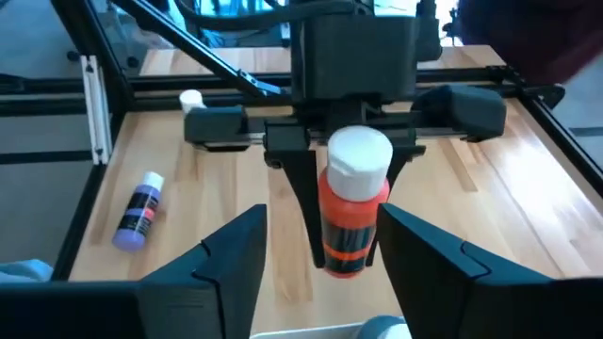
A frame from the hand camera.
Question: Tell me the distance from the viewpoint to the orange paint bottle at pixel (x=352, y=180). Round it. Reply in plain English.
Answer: Along the camera's viewing axis, the orange paint bottle at pixel (x=352, y=180) is 13 cm out.

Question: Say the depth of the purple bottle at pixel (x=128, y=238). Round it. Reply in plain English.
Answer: The camera sees the purple bottle at pixel (x=128, y=238) at a depth of 35 cm.

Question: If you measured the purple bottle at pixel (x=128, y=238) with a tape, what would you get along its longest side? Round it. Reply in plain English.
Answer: The longest side of the purple bottle at pixel (x=128, y=238) is approximately 10 cm.

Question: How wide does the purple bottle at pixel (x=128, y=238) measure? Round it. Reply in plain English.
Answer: The span of the purple bottle at pixel (x=128, y=238) from edge to edge is 3 cm.

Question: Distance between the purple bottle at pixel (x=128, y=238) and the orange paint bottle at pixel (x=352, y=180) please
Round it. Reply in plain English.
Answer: The direct distance between the purple bottle at pixel (x=128, y=238) and the orange paint bottle at pixel (x=352, y=180) works out to 32 cm.

